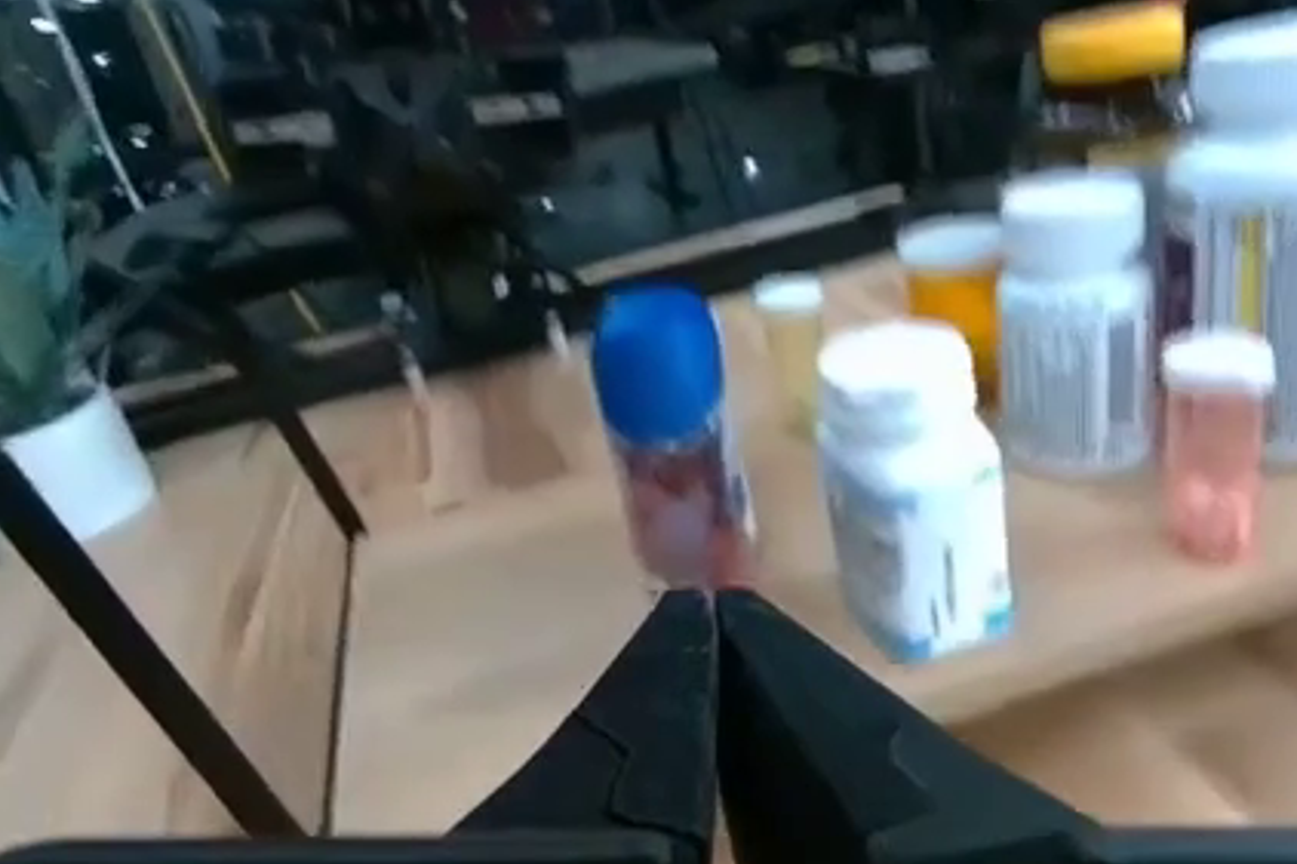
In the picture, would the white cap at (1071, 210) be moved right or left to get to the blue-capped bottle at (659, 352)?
Left.
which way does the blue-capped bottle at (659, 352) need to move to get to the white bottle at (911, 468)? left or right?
Right.
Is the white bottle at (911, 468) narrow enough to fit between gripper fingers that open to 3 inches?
Yep.
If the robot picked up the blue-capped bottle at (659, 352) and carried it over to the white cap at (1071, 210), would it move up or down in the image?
Up.
